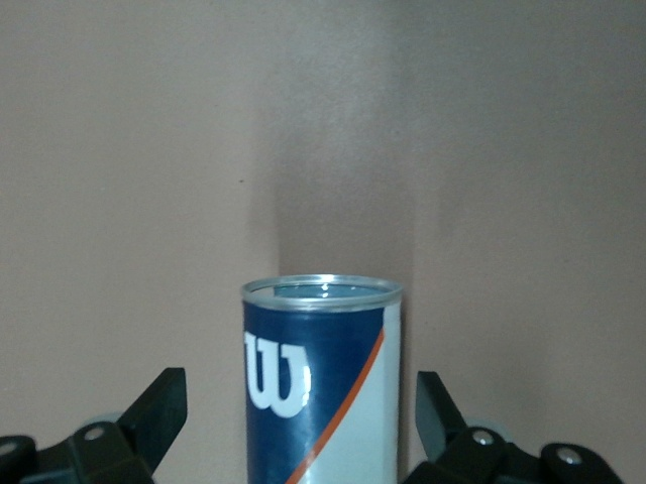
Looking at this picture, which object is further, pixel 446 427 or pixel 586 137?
pixel 586 137

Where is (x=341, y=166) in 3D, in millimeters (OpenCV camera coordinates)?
(9, -45, 220)

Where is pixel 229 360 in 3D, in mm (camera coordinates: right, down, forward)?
(-58, 69, 235)

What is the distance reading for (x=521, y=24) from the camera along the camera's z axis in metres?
0.203

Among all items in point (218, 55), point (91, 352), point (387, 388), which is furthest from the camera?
point (91, 352)

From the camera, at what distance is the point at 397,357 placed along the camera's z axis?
17.4 cm

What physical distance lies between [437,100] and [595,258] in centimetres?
11.8

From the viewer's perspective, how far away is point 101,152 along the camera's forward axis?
239 millimetres

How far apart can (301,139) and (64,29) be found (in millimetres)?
164

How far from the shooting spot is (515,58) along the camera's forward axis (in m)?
0.204

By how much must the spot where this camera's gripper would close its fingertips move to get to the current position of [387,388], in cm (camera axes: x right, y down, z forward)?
(3.6, -0.2, 0.2)

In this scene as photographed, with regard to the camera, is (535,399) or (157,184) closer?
(535,399)

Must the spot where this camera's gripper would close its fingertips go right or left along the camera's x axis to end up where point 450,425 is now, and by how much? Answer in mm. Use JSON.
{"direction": "right", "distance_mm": 47}

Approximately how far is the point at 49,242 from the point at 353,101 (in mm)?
209

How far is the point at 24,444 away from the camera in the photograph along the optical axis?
98mm

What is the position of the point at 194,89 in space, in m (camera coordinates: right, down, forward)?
(-0.078, -0.093, 0.229)

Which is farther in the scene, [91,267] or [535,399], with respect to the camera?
[91,267]

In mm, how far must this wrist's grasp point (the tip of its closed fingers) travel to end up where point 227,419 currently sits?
99

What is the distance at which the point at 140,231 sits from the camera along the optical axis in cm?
23.9

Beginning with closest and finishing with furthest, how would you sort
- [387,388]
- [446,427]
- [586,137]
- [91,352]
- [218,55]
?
1. [446,427]
2. [387,388]
3. [586,137]
4. [218,55]
5. [91,352]

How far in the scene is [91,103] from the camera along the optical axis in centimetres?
23.8

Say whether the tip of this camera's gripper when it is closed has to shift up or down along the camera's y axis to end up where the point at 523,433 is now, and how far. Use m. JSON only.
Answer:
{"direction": "down", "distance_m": 0.041}

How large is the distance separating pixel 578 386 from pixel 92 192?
304 millimetres

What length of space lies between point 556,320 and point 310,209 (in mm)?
147

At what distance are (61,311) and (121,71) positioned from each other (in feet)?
0.510

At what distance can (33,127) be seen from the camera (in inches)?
9.62

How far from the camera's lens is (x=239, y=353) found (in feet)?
0.768
